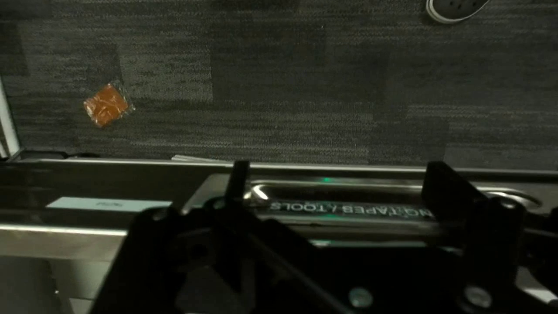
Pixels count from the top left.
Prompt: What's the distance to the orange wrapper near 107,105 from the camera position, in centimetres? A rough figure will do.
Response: 121

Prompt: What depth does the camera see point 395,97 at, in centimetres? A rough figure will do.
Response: 108

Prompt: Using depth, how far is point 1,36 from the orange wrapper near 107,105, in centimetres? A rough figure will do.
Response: 45

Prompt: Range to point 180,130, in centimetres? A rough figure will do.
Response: 120

